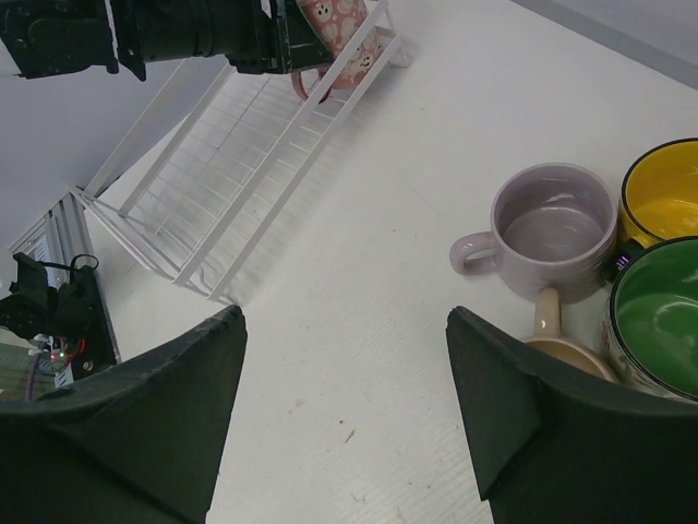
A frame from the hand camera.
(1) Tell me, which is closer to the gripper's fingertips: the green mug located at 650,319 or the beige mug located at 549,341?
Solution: The beige mug.
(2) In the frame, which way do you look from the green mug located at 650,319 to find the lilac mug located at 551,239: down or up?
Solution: Up.
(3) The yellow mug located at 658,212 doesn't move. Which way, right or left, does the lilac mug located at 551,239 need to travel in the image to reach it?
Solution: Right.
